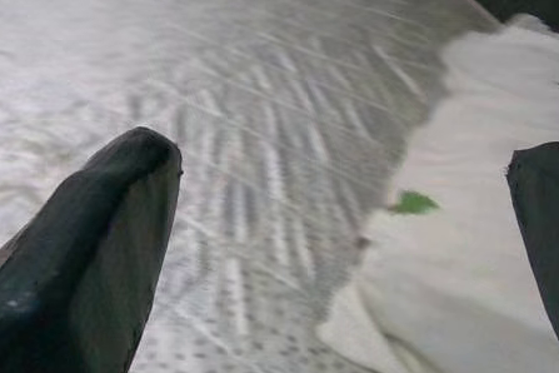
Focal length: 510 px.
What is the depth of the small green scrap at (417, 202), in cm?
51.0
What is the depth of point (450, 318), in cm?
43.5
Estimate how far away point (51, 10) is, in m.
1.044
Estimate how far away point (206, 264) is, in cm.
55.6
